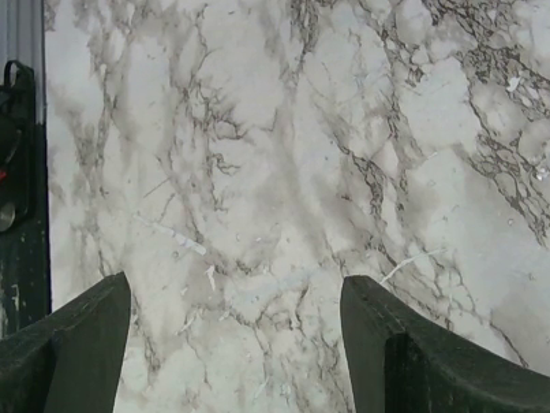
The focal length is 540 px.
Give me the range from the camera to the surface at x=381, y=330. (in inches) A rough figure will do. 4 in.
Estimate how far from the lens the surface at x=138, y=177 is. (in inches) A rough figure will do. 18 in.
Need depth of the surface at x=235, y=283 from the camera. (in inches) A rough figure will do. 14 in.
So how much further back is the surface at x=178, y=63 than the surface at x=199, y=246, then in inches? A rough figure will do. 3 in.
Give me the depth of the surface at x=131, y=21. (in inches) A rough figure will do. 21 in.
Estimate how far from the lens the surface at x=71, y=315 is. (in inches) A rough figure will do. 4 in.
